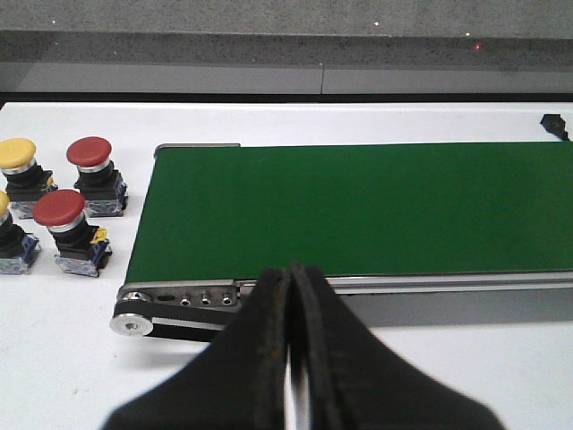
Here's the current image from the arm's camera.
(1) What's the extra depth of the point at (525, 86) beyond the point at (330, 265) (millimeters)? Tell me briefly.
Solution: Just about 277 millimeters.
(2) For my depth test, please say which of the point at (555, 180) and the point at (552, 281) is the farther object. Tell me briefly.
Solution: It's the point at (555, 180).
(3) Compare the point at (265, 320) with the point at (183, 36): which one is closer to the camera? Tell me briefly.
Solution: Pretty sure it's the point at (265, 320).
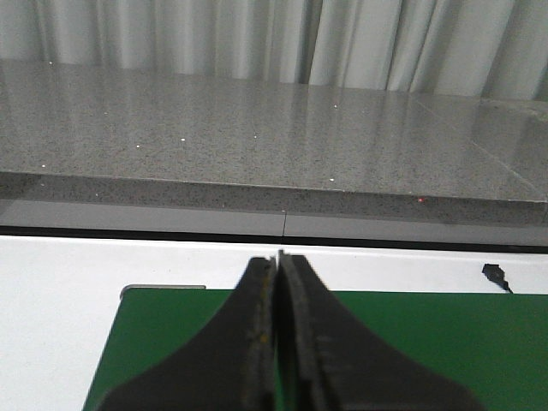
(4) For my depth test, please say which of the point at (161, 119) and the point at (79, 174) is the farther object. Tell me briefly.
Solution: It's the point at (161, 119).
(5) Compare the point at (444, 179) with the point at (163, 69): which one is closer to the camera? Tell me briefly.
Solution: Pretty sure it's the point at (444, 179).
